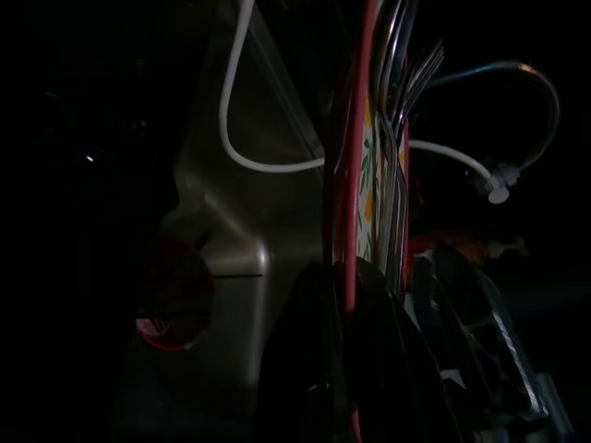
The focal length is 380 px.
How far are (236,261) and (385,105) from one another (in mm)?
549

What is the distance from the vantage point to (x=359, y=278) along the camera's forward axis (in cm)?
8.4

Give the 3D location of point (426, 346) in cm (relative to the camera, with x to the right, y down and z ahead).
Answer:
(2.4, 2.4, 7.1)

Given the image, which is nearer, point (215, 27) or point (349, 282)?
point (349, 282)

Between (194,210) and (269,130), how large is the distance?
17.4 centimetres

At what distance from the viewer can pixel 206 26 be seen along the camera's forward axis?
0.345 meters

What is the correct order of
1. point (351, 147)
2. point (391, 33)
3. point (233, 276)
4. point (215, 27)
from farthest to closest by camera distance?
point (233, 276)
point (215, 27)
point (391, 33)
point (351, 147)

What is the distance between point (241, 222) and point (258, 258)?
84 mm

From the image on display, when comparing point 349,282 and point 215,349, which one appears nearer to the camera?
point 349,282

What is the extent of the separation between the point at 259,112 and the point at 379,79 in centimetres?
32.7

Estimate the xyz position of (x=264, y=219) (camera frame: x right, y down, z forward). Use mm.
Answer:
(-62, -5, 653)

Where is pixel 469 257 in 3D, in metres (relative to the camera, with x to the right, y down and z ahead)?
(0.296, 0.063, 0.654)

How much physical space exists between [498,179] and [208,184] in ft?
1.310

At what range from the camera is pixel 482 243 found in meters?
0.649

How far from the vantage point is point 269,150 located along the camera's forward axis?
512mm

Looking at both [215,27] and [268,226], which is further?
[268,226]

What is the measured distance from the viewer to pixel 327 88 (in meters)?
0.509

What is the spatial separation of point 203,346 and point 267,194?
0.824 ft

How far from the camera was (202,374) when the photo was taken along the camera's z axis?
546 mm

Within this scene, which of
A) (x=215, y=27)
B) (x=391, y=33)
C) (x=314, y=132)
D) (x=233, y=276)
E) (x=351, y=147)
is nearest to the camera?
(x=351, y=147)

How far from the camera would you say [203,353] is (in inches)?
22.01

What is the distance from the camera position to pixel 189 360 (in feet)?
1.757

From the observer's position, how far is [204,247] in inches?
23.47
